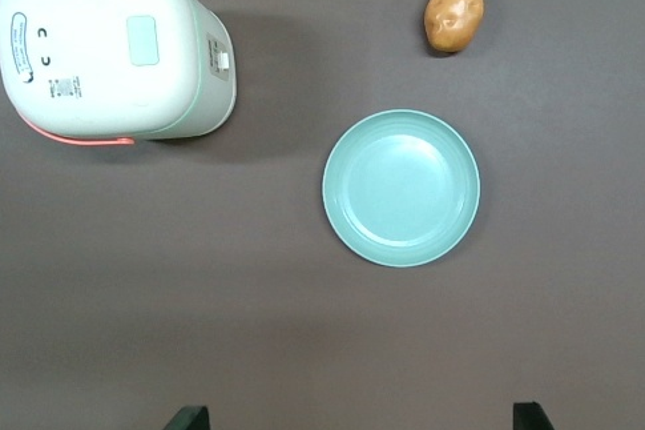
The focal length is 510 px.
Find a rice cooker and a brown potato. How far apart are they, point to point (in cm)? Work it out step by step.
Rice cooker: pixel (103, 49), depth ~ 47.3 cm
Brown potato: pixel (452, 11), depth ~ 58.9 cm
Offset across the image ~ 34.8 cm
Depth offset = 58.9 - 47.3 = 11.6 cm
Total distance = sqrt(offset across the image**2 + depth offset**2) = sqrt(34.8**2 + 11.6**2) = 36.7 cm
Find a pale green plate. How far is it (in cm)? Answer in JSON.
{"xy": [400, 188], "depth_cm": 66.1}
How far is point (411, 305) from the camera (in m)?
0.69
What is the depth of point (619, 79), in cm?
65.0
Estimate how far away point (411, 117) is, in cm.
64.1
